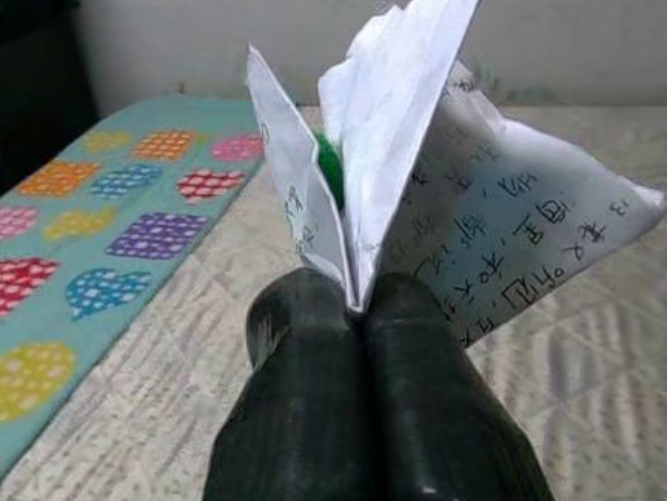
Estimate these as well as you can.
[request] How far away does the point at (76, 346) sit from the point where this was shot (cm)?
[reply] around 73.5 cm
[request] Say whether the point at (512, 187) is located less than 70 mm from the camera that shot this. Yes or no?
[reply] no
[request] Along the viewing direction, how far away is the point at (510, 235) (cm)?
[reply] around 11.5 cm
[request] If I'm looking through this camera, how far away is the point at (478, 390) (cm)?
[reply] around 6.9 cm
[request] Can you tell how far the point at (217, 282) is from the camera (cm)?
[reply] around 82.8 cm
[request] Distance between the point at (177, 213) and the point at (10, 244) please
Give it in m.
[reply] around 0.266 m
